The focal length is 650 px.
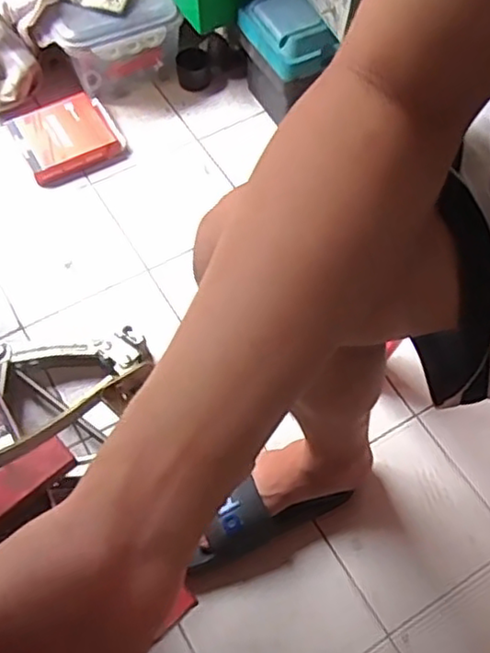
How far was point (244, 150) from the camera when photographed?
43.24 inches

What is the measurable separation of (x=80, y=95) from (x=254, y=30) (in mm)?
310

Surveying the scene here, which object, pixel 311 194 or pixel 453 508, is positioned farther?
pixel 453 508

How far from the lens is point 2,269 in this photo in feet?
3.151

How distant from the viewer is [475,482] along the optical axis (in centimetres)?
81.9

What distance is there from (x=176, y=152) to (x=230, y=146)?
90 mm

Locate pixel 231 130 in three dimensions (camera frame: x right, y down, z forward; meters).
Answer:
(-0.023, -0.331, 1.111)

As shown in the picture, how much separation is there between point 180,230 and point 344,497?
1.556 feet

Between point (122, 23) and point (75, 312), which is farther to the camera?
point (122, 23)

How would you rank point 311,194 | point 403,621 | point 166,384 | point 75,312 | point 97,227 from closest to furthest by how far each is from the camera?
point 166,384 → point 311,194 → point 403,621 → point 75,312 → point 97,227

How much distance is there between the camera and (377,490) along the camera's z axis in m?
0.807

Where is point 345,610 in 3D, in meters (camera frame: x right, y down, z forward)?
(0.117, 0.332, 0.743)

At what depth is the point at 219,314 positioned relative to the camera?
28.7cm

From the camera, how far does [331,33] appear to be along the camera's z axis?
3.198 feet

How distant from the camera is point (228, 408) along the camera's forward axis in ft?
0.894

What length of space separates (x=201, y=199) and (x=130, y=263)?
164 millimetres

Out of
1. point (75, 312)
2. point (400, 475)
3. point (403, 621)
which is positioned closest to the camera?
point (403, 621)

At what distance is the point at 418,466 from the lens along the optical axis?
32.66 inches

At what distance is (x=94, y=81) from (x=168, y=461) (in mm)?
993

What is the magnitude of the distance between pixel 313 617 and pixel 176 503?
560 millimetres

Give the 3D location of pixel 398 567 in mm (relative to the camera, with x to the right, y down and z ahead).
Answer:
(185, 290, 765)

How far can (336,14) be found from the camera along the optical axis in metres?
0.926

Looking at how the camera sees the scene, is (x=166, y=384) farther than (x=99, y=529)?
Yes
